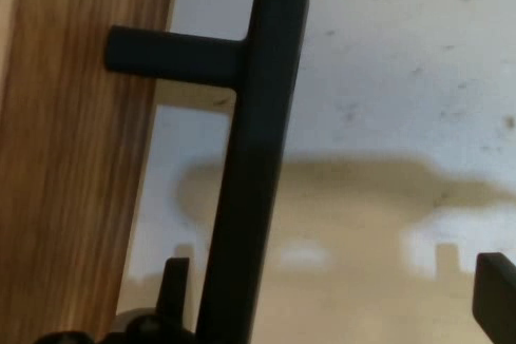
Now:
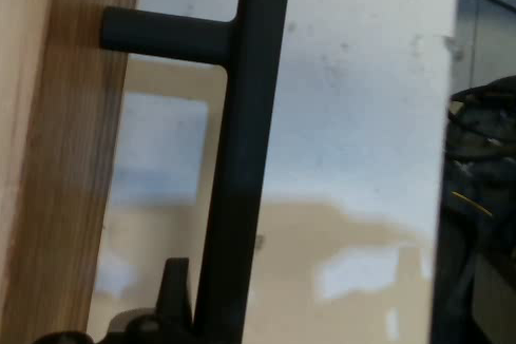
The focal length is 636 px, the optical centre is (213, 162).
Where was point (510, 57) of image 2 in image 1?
out of view
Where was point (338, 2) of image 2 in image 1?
out of view
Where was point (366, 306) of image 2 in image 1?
out of view
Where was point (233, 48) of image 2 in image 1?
moved
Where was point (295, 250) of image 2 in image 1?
out of view
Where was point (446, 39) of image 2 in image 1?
out of view
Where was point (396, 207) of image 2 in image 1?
out of view
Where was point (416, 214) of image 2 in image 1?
out of view
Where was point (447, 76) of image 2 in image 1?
out of view
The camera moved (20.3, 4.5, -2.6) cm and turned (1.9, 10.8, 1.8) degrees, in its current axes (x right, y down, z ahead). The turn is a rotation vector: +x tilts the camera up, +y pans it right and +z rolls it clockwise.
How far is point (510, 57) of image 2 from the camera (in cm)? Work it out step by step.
In image 1: out of view, so can't triangulate
Estimated depth: about 108.2 cm
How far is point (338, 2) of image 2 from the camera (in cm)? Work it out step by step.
In image 1: out of view, so can't triangulate
Estimated depth: about 28.3 cm
